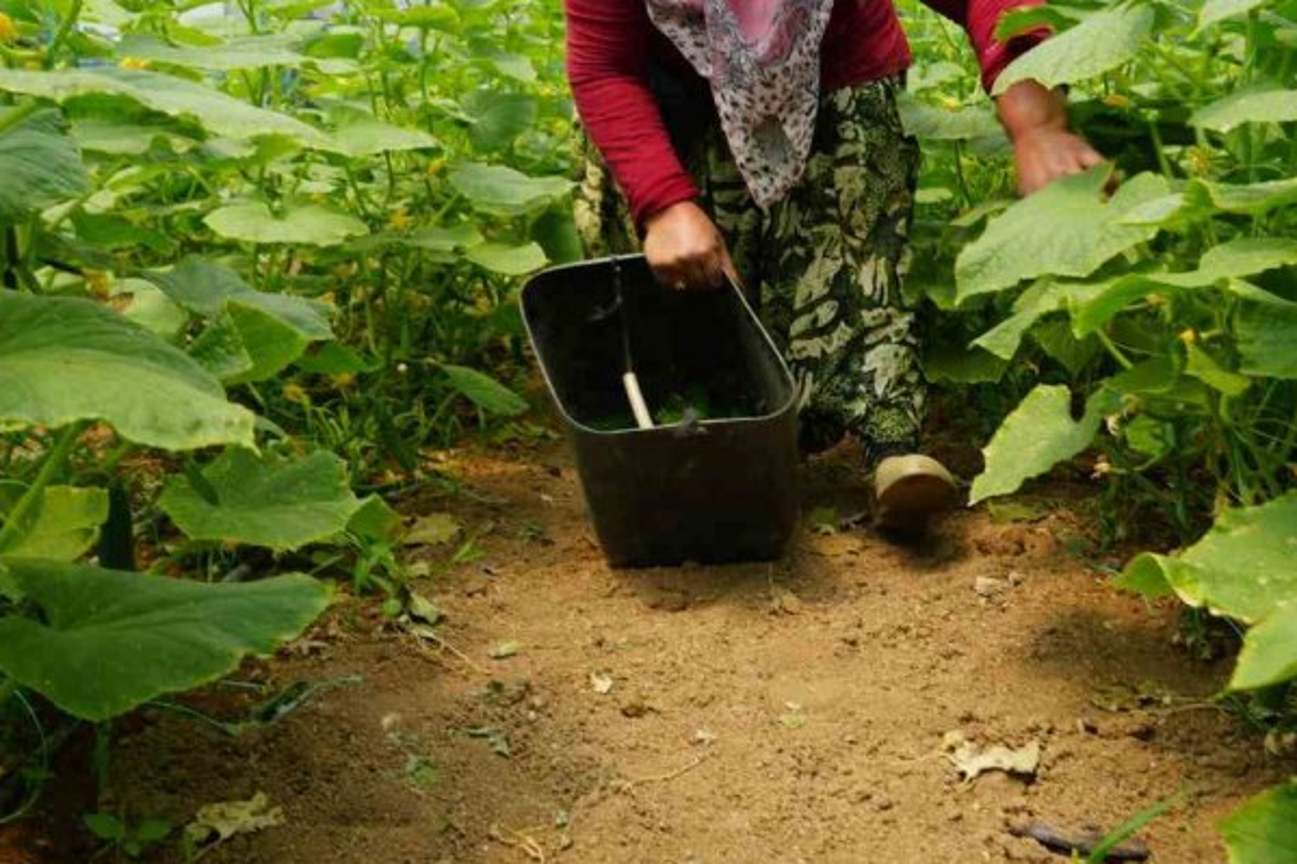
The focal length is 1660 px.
Euclidean the floral patterned trousers near 817,263–the woman near 780,66 ... 0.32 meters
nearest pick (the spot at pixel 689,574, the floral patterned trousers) ... the spot at pixel 689,574
range to the woman ... 2.50 meters
